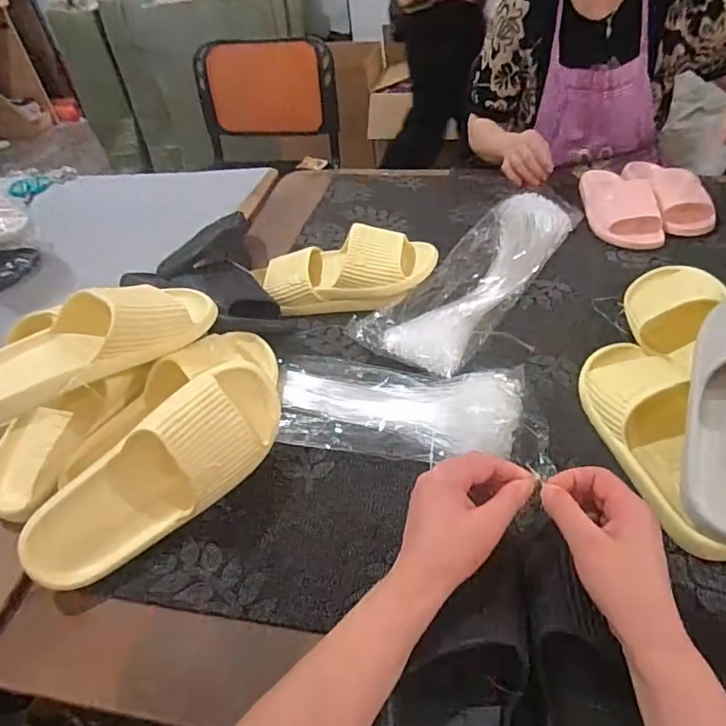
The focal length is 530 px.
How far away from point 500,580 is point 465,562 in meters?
0.047

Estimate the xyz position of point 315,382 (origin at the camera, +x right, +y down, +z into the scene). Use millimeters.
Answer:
(-55, 22, 636)

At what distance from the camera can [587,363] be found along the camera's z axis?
600 millimetres

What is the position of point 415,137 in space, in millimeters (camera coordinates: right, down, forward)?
(191, -811, 1870)

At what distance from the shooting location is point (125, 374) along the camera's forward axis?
0.564 metres

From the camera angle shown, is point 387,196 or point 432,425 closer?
point 432,425

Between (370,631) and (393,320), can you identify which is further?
(393,320)

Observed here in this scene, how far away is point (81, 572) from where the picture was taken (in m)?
0.466

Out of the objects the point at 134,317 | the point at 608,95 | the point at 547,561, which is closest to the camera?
the point at 547,561

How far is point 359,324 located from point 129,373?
26.7cm

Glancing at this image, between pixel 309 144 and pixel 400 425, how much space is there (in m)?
1.561

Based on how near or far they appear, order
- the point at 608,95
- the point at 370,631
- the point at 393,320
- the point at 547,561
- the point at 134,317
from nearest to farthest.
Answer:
the point at 370,631, the point at 547,561, the point at 134,317, the point at 393,320, the point at 608,95

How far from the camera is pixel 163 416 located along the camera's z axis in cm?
47.4

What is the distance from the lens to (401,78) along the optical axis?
7.581 ft

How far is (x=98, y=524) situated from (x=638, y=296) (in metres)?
0.642

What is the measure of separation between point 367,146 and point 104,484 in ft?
6.918

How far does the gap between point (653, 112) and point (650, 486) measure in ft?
2.868

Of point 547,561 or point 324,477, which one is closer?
point 547,561

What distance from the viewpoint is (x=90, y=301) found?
53.7 cm

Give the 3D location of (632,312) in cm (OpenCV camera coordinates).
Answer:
(33.6, -6.3, 63.7)

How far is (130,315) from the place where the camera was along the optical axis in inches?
20.18

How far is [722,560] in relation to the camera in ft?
1.439

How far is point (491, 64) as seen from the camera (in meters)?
1.060
